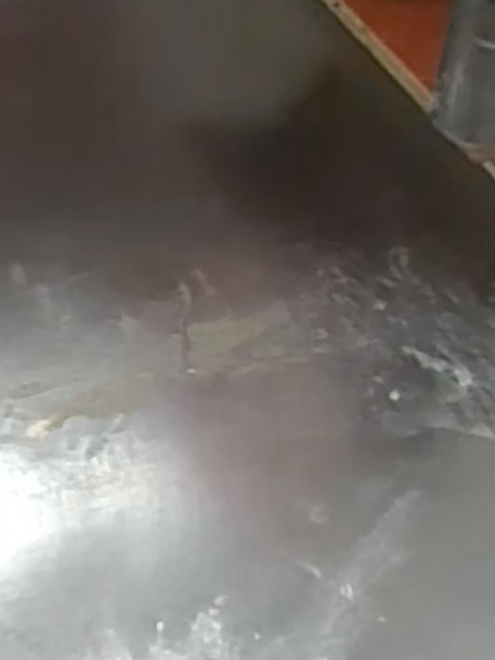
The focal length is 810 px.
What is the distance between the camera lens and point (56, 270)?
702 millimetres

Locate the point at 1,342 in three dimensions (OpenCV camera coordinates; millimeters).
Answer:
(-202, 10, 652)

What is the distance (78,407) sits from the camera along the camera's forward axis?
60.4 centimetres

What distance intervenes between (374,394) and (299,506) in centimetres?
11.1

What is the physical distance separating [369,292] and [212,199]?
0.385m

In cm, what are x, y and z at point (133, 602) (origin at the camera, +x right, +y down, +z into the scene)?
(-7.3, 17.5, 50.0)

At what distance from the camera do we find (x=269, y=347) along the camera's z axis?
2.066 ft

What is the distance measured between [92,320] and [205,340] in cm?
9.9

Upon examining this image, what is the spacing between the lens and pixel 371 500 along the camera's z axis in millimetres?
543

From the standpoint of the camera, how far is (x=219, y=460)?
1.851ft

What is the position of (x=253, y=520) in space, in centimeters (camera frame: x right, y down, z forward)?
(0.4, 12.8, 53.5)

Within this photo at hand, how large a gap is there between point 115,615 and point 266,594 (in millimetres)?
98

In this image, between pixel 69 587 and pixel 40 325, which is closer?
pixel 69 587

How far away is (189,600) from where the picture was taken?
500 millimetres

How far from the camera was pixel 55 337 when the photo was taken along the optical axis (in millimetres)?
657

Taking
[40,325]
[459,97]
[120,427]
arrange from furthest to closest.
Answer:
1. [40,325]
2. [120,427]
3. [459,97]

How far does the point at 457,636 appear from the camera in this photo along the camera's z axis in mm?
484

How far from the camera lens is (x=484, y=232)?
717 mm

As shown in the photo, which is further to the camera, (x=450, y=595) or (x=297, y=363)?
(x=297, y=363)

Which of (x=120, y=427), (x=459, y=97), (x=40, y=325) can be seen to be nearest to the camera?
(x=459, y=97)

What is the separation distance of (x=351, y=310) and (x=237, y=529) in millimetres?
216

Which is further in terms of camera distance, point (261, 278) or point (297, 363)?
point (261, 278)

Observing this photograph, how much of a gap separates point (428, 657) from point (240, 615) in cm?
11.5
